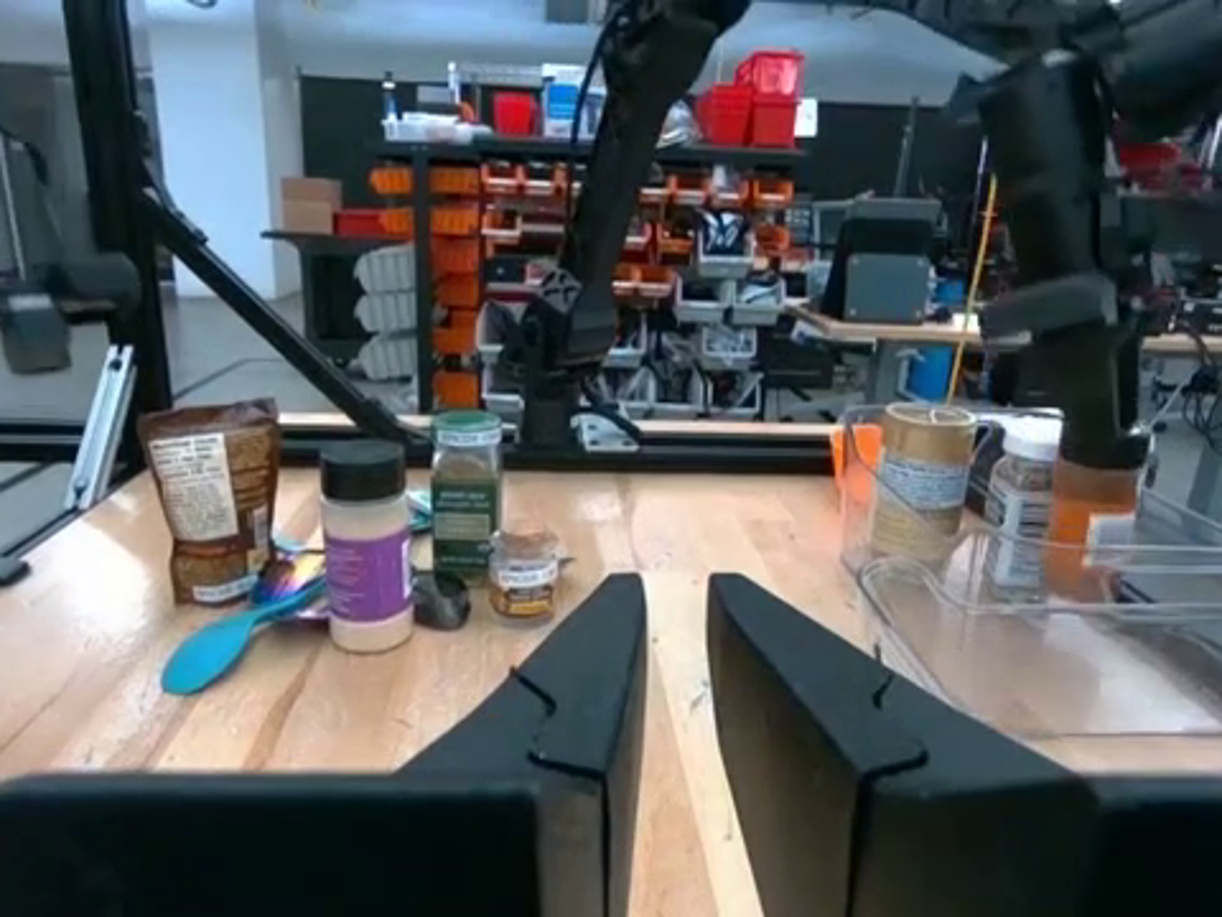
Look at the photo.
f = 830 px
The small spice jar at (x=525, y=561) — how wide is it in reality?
~1.6 in
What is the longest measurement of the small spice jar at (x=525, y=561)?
~2.2 in
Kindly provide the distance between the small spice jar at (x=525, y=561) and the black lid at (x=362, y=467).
~4.3 in
